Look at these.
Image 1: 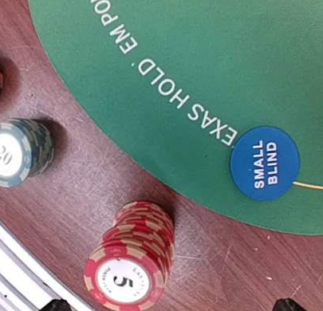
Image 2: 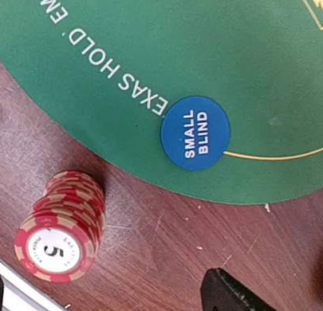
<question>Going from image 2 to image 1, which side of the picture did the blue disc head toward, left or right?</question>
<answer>right</answer>
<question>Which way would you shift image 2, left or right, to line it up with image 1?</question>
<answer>right</answer>
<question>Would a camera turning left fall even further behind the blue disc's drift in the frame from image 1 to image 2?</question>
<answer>no</answer>
